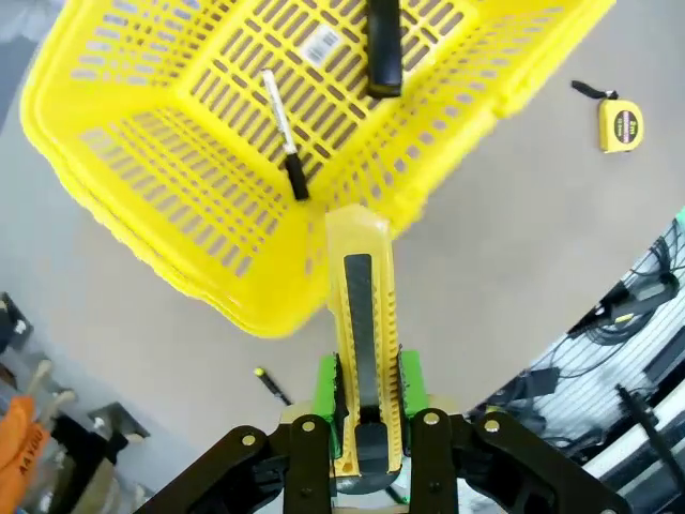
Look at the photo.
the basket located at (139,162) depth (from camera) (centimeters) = 26.3
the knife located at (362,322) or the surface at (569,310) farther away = surface at (569,310)
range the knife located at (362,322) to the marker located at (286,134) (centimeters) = 27.5
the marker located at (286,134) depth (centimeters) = 36.3
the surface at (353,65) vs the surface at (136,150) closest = surface at (136,150)
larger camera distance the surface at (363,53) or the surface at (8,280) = surface at (8,280)
